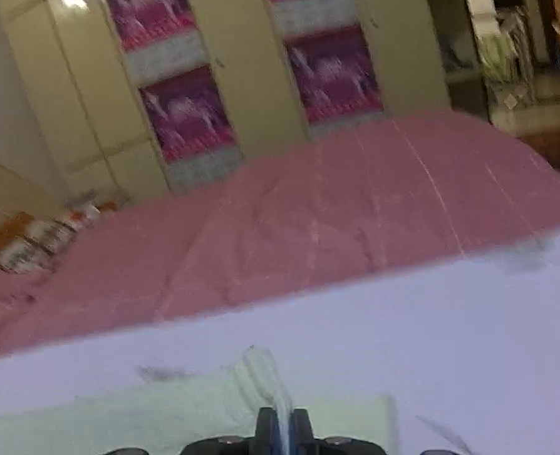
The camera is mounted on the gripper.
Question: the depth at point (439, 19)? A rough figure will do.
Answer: 7 feet.

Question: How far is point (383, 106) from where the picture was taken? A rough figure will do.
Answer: 7 feet.

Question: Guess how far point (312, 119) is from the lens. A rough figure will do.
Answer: 7 feet.

